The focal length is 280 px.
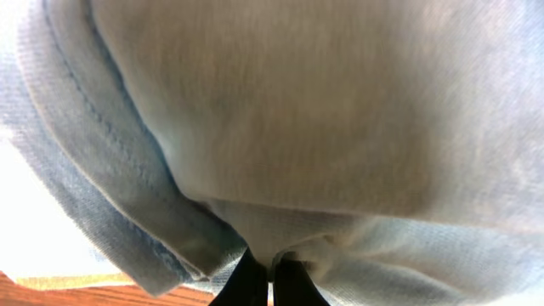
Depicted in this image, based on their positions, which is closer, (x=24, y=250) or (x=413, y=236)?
(x=413, y=236)

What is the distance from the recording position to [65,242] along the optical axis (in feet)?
0.33

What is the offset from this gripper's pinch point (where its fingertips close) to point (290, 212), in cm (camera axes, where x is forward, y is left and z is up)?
(-1.9, -0.6, 1.8)

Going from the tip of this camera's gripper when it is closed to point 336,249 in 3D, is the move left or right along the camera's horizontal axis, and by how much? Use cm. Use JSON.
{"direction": "right", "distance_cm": 2.0}

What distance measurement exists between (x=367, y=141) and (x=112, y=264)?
0.10 metres

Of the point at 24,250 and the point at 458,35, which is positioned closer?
the point at 458,35

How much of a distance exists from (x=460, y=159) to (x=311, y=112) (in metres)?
0.04

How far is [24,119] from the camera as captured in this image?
3.13 inches

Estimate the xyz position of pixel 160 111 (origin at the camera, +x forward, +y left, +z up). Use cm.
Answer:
(7.4, 2.9, 1.1)

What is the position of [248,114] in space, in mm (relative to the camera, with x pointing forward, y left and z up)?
(68, 5, 9)

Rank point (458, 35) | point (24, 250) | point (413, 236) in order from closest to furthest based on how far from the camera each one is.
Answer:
point (458, 35) < point (413, 236) < point (24, 250)

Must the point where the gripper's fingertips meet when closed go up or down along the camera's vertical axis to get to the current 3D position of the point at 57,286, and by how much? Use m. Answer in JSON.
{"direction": "down", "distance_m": 0.020}

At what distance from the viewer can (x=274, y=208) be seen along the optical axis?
76mm

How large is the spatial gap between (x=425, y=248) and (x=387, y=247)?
1.2 centimetres

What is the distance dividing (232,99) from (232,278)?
1.69 inches

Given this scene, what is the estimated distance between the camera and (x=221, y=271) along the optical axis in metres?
0.10

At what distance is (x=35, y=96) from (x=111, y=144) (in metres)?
0.02

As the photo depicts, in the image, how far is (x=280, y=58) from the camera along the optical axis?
63 millimetres

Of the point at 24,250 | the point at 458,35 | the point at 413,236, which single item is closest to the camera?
the point at 458,35

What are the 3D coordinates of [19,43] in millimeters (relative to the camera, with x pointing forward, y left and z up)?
(71, 65, 28)

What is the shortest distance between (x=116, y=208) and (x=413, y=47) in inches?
3.85

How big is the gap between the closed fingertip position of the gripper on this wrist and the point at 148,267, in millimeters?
42

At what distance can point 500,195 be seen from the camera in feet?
0.24

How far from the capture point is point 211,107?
0.07 metres

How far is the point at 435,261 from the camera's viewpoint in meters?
0.09

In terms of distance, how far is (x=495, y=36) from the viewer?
0.202ft
